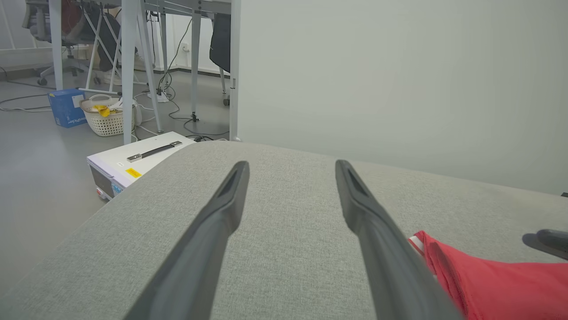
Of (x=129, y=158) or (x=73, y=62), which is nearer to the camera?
(x=129, y=158)

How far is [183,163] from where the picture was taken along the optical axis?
0.396m

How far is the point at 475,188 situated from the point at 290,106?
492 mm

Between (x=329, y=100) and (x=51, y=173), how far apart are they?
108.1 centimetres

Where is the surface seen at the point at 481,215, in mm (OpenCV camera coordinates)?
(323, 102, 341)

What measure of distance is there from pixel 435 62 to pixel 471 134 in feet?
0.762

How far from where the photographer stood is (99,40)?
5.203 feet

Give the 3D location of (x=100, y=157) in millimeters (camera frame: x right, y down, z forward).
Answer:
(-575, 14, 665)

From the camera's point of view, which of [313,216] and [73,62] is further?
[73,62]

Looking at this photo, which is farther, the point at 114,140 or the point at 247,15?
the point at 114,140

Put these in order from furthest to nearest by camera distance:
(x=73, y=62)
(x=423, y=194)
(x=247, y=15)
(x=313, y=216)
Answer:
(x=73, y=62), (x=247, y=15), (x=423, y=194), (x=313, y=216)

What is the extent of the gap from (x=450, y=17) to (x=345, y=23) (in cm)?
24.3

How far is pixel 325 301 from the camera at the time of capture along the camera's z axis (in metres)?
0.205

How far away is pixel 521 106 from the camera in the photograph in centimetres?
53.3

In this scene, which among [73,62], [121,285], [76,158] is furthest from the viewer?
[73,62]

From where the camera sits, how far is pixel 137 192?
12.63 inches

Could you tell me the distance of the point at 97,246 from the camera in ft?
0.754

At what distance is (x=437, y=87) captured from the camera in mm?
560

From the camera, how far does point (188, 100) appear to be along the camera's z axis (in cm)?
173.2

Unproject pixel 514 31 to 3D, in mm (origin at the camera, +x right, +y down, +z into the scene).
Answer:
(543, -285, 471)

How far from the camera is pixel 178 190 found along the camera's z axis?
324 mm

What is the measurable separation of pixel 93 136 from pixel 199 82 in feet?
4.798

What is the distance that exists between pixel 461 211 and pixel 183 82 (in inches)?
94.27
